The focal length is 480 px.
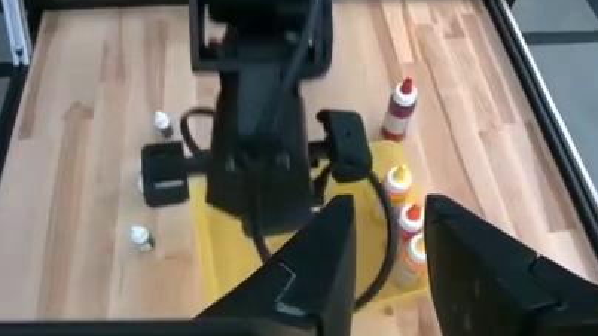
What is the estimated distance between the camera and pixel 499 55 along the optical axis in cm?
75.1

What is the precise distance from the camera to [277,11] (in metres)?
0.282

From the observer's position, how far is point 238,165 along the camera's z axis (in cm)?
27.6

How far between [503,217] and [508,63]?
0.280 meters

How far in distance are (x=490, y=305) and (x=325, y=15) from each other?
0.816 feet

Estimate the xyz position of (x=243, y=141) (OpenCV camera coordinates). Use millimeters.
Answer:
(-29, -14, 263)

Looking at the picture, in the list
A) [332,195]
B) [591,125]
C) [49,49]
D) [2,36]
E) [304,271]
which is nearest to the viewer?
[304,271]

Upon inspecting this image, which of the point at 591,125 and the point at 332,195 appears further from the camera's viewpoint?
the point at 591,125

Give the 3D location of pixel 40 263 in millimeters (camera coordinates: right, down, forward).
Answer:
(-287, 106, 582)

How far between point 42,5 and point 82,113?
221 mm

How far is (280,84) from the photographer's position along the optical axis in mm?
276

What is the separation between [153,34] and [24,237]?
339 mm

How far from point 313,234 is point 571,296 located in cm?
4.2

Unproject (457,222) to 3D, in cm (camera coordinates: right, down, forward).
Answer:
(3.0, 1.0, 9.0)

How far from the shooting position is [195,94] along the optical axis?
27.67 inches

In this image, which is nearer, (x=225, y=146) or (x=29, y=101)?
(x=225, y=146)

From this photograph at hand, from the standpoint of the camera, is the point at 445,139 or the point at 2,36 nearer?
the point at 445,139

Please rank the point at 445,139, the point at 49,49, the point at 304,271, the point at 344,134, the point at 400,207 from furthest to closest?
1. the point at 49,49
2. the point at 445,139
3. the point at 400,207
4. the point at 344,134
5. the point at 304,271

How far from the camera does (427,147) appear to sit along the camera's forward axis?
0.661 meters

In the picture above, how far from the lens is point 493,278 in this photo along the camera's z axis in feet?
0.234

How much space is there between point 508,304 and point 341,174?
0.343m

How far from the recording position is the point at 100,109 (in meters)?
0.689

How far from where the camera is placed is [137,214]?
61.1 cm
